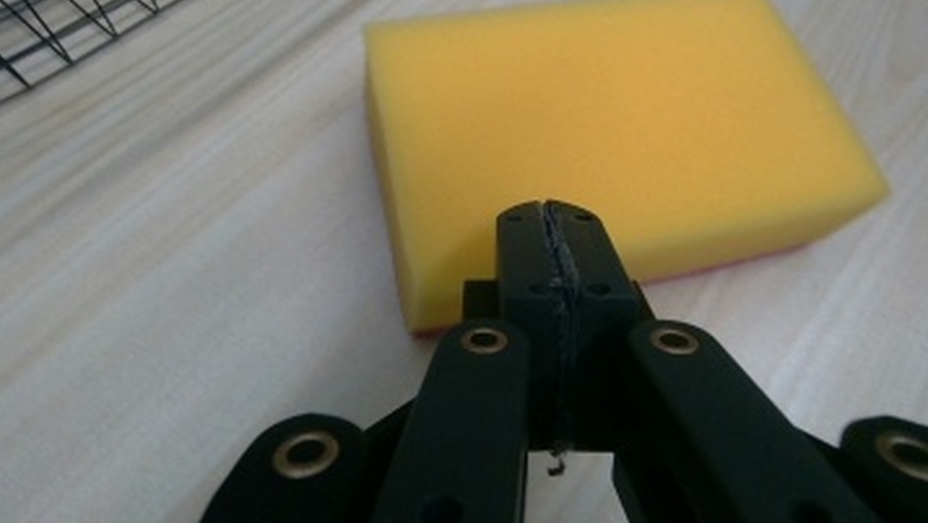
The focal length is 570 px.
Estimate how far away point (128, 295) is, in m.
0.129
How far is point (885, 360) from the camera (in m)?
0.141
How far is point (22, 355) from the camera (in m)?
0.121
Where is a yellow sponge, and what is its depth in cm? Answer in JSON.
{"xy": [640, 107], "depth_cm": 13.5}
